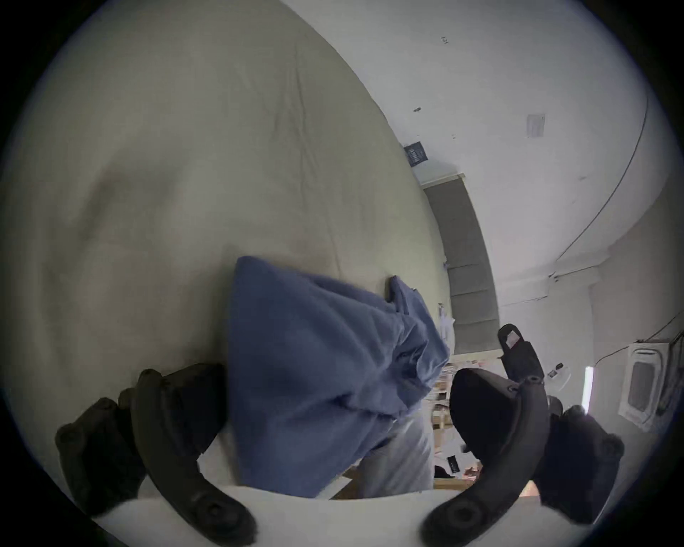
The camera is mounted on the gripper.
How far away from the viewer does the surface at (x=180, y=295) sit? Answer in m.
0.073 meters.
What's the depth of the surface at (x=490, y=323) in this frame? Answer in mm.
880 millimeters.
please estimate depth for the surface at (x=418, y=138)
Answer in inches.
38.6 inches.
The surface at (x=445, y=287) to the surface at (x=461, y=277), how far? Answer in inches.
7.6 inches.
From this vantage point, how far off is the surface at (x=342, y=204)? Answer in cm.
21.3 centimeters.
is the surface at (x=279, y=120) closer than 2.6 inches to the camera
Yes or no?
No.
